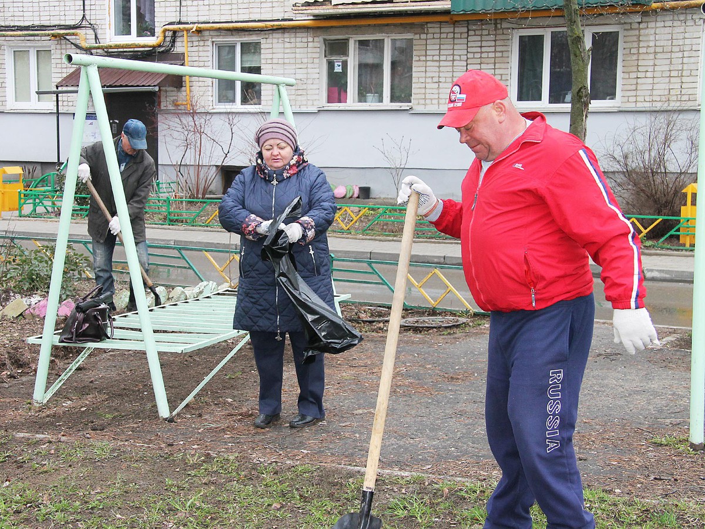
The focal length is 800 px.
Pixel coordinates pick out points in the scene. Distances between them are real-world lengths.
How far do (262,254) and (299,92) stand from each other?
13932 mm

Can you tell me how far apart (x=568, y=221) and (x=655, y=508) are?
141 centimetres

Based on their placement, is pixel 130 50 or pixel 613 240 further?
pixel 130 50

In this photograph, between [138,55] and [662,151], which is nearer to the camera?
[662,151]

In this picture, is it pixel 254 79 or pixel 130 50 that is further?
pixel 130 50

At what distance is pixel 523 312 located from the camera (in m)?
2.88

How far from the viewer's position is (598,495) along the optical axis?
3443mm

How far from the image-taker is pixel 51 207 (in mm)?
17859

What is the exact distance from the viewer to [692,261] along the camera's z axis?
1195 cm

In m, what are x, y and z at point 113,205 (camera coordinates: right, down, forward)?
(-2.19, -0.54, 7.32)

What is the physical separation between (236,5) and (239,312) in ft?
49.1

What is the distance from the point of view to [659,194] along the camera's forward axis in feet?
44.7

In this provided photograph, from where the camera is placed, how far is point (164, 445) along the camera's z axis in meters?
4.22

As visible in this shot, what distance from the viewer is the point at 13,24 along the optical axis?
2022 cm

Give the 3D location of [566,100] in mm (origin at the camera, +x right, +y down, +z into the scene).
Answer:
(4318, -3311, 16141)

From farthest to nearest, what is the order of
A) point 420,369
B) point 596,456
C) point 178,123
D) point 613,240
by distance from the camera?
point 178,123 > point 420,369 > point 596,456 > point 613,240

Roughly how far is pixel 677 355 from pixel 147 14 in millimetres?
16682

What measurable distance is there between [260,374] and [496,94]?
2.38 meters

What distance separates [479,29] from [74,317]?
43.2 ft

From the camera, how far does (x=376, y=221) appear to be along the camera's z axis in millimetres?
15055

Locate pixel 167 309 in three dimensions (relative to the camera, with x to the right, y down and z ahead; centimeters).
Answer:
(-142, 35, 616)

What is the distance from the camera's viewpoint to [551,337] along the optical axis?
2.82m

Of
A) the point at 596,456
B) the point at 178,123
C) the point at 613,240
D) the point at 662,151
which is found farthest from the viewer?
the point at 178,123
